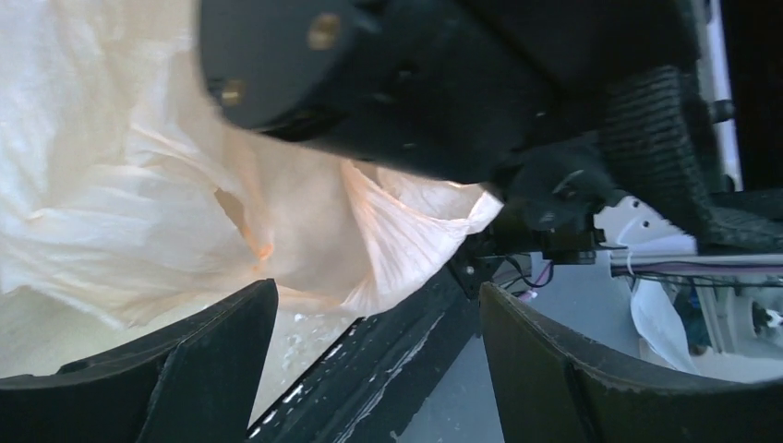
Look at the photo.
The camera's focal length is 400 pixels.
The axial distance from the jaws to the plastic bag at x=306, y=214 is 148 millimeters.
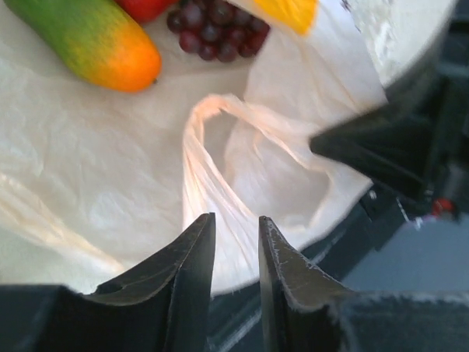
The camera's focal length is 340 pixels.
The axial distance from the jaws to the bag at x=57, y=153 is 118 millimeters.
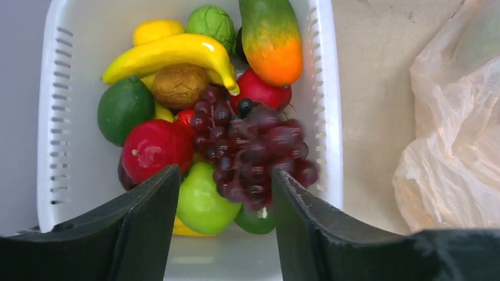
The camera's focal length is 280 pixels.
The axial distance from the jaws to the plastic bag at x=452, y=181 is 47 millimeters.
